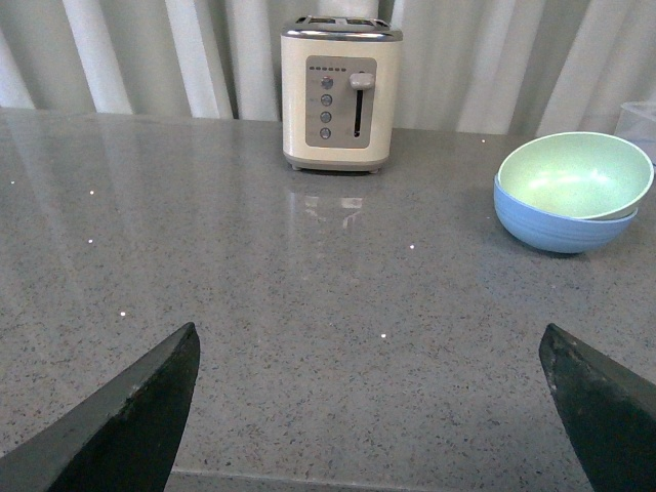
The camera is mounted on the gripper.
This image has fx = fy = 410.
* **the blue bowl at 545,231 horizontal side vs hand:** right
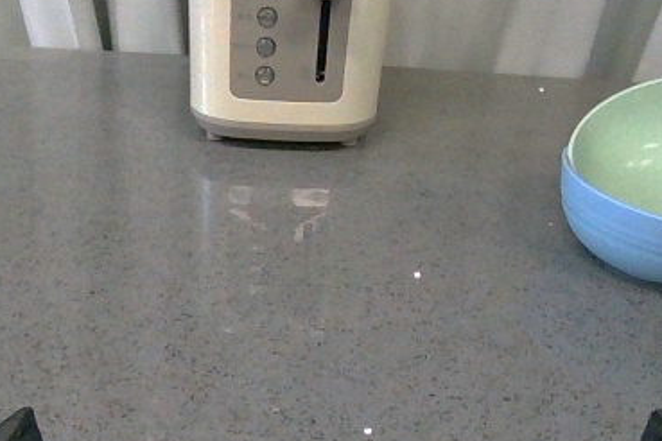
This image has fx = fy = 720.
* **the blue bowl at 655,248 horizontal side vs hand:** right
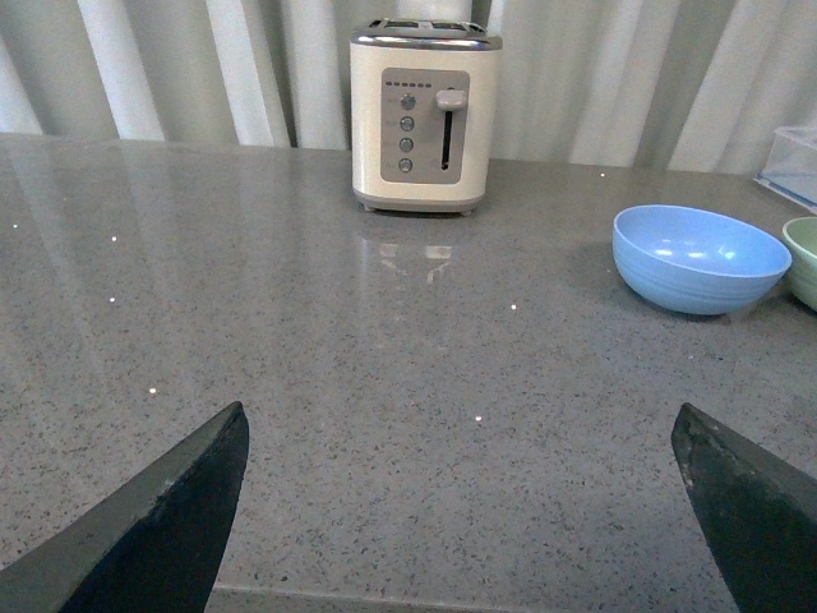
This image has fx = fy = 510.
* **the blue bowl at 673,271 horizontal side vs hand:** right
